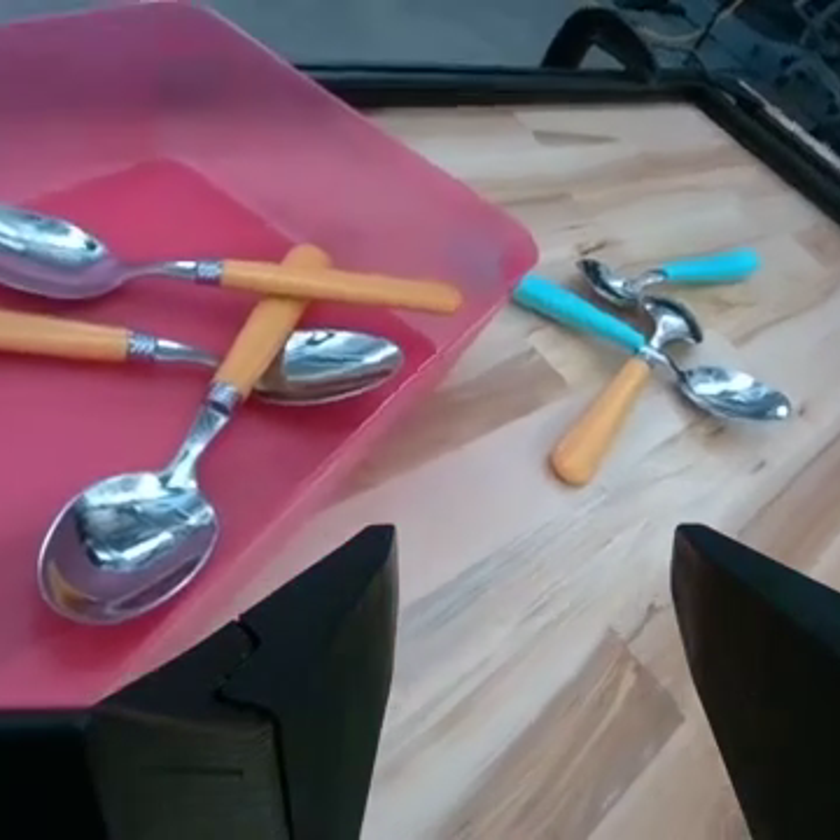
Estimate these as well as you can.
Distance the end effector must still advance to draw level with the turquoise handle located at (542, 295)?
11.3 inches
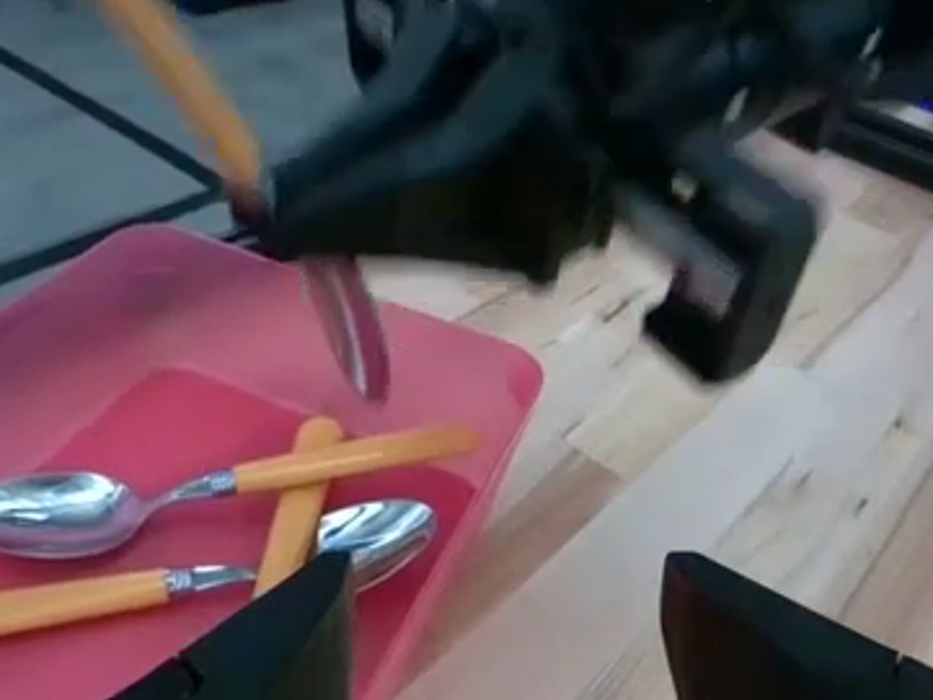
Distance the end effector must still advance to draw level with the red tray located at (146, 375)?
10.5 inches
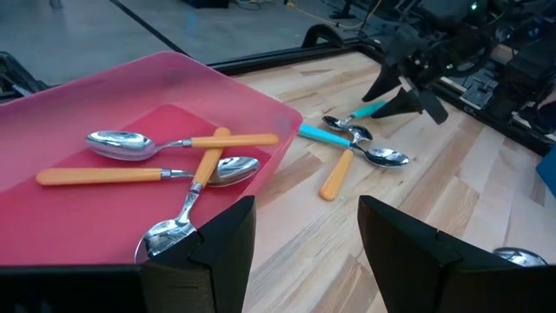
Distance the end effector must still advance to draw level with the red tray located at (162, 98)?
10.3 inches
